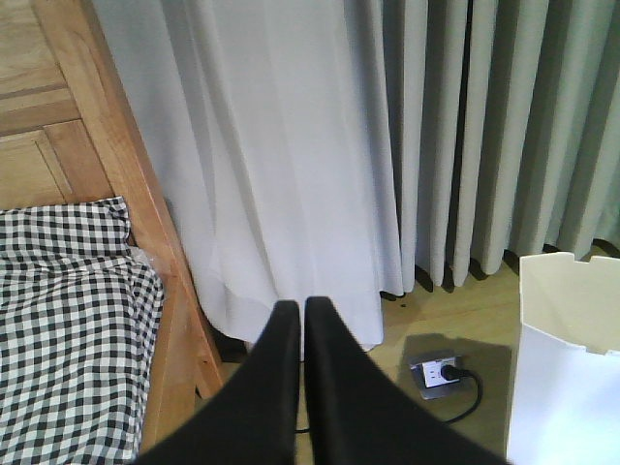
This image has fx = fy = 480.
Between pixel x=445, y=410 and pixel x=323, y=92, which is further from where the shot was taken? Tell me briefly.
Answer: Of pixel x=323, y=92 and pixel x=445, y=410, the one sitting further away is pixel x=445, y=410.
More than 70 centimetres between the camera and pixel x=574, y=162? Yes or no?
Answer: Yes.
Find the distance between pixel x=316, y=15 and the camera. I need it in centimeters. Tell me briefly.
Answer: Pixel x=316, y=15 sits 83.1 centimetres from the camera.
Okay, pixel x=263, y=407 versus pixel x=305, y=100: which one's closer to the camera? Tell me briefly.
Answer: Of pixel x=263, y=407 and pixel x=305, y=100, the lower depth value goes to pixel x=263, y=407.
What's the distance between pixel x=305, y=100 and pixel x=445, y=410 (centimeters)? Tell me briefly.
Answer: In the real scene, pixel x=305, y=100 and pixel x=445, y=410 are separated by 74.8 centimetres, point to point.
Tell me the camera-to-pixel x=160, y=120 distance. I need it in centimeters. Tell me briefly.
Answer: The camera sees pixel x=160, y=120 at a depth of 91.2 centimetres.
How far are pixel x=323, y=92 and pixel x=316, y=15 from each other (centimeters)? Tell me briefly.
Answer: As the crow flies, pixel x=323, y=92 to pixel x=316, y=15 is 13.2 centimetres.
